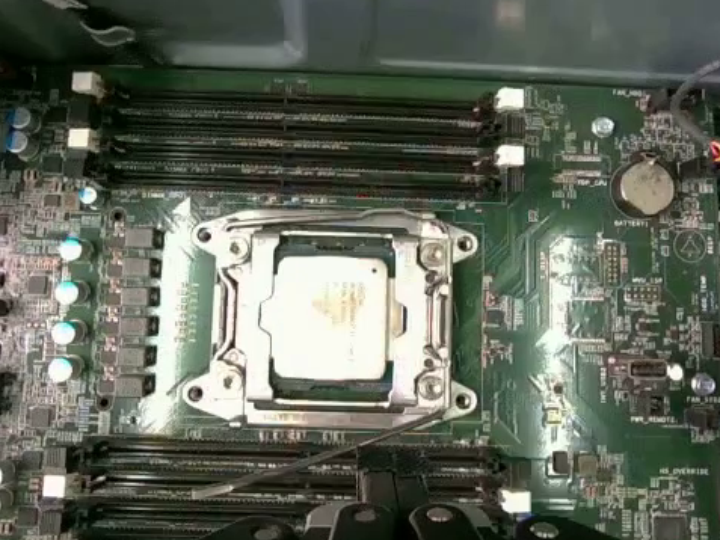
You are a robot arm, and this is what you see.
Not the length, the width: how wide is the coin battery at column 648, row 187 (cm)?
2.2 centimetres
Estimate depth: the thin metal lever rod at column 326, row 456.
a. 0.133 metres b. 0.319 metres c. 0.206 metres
c
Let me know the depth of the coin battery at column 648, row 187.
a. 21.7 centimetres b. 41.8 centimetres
a
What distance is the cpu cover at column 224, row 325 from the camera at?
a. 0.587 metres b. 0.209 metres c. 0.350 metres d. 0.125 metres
b
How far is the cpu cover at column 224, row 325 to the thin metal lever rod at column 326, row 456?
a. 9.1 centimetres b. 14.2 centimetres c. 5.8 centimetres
c
